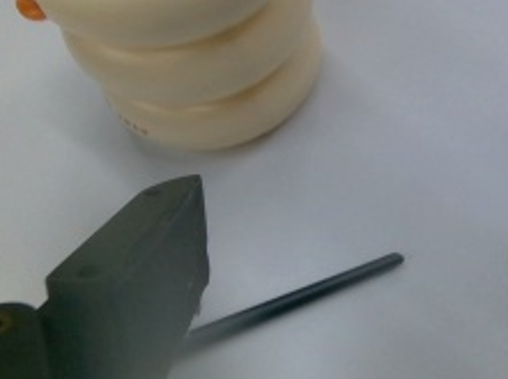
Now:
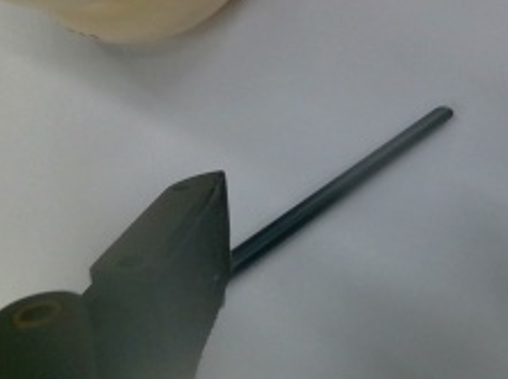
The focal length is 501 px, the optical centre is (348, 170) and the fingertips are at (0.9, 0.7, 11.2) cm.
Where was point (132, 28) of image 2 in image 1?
[173, 134]
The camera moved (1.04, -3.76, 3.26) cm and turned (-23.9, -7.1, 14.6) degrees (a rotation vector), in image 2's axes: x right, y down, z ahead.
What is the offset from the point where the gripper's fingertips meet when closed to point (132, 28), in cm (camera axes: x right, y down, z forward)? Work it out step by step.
Same point in image 1: (173, 134)
Lens distortion: small
With the camera's turn undone = (173, 134) rotated by (23.9, 7.1, -14.6) degrees = (194, -44)
Parallax in y = -44 - 28 = -72 px
Pixels from centre = -44 - 170 = -214 px
Depth = (focal length * move down - pixels from centre * move ahead) / parallax = (501 * (-3.76) - (-214) * 3.26) / (-72) = (-1883.76 - (-697.64)) / (-72) = -1186.12 / (-72) = 16.5 cm
Right of the camera = (x - centre x) * depth / focal length = (132 - 348) * 16.5 / 501 = -7.1 cm
Down from the camera = (y - centre y) * depth / focal length = (28 - 170) * 16.5 / 501 = -4.7 cm
Offset = (right, down, depth) - fingertips = (-7.1, -4.7, 16.5) - (0.9, 0.7, 11.2) = (-8.0, -5.4, 5.3) cm
If I closed now, would that point be between the fingertips? no
